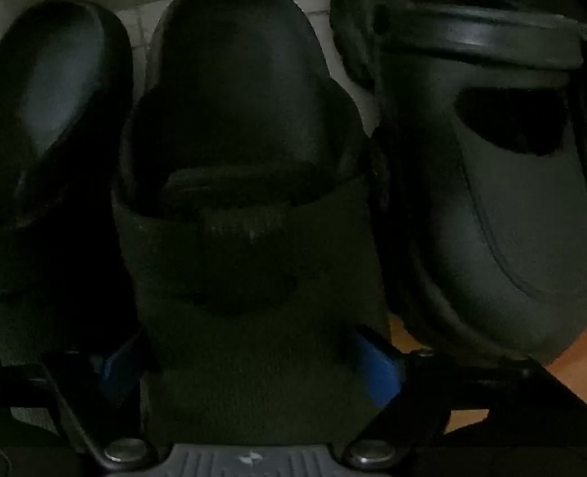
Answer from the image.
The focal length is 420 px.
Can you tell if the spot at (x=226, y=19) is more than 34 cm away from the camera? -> no
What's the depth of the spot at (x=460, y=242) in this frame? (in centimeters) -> 16.5 cm
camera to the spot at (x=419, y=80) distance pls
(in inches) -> 6.7 in
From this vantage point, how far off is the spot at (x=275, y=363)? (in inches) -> 5.4 in
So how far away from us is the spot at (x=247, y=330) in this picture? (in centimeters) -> 13.4 cm
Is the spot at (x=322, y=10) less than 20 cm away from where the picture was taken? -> no
